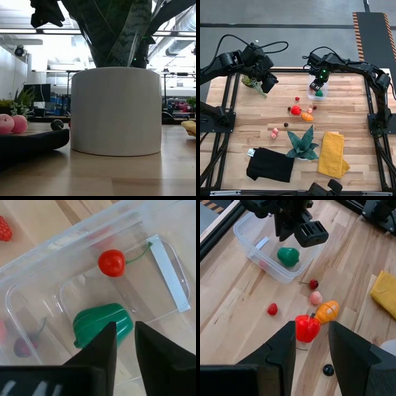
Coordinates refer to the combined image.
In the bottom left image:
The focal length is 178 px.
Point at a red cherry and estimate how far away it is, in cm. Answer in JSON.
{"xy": [111, 262], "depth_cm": 15.8}
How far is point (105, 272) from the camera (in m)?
0.163
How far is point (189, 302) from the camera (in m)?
0.188
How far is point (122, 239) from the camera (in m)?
0.177
